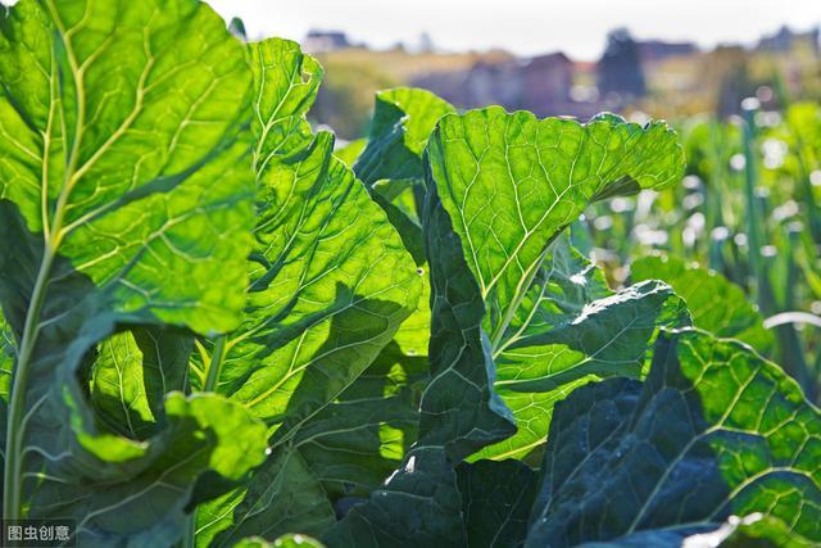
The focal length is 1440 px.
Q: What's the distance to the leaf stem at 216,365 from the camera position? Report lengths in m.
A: 1.279m
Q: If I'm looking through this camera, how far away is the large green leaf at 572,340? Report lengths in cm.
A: 137.8cm
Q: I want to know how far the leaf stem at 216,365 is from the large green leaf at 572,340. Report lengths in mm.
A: 343mm
